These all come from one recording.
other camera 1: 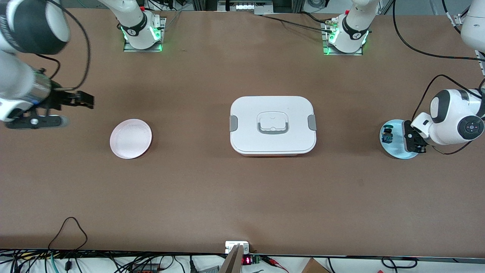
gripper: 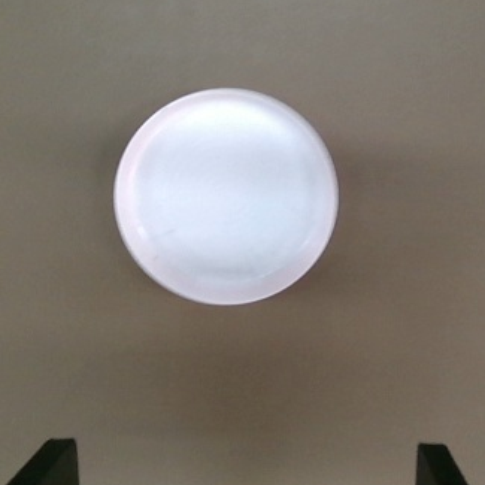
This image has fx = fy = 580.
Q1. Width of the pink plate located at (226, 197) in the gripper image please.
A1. 187 millimetres

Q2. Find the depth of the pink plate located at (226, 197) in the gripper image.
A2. 500 millimetres

